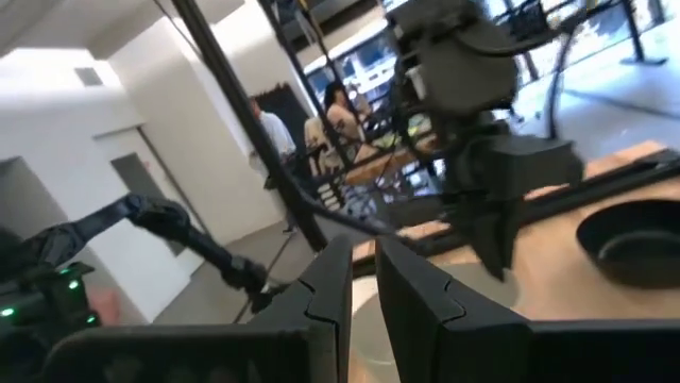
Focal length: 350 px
* **the dark bowl at <638, 245> distance from the point at <611, 86>:** 4.20 meters.
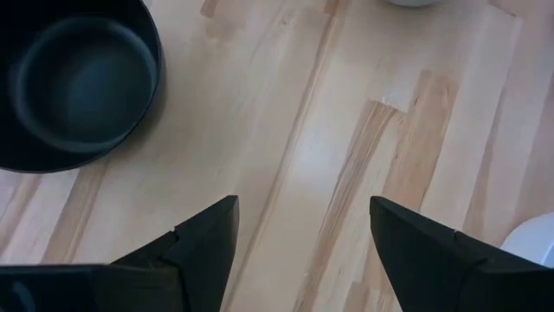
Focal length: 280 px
* **the point at <464, 243> distance from the black bowl at <74, 82>:** 0.33 meters.
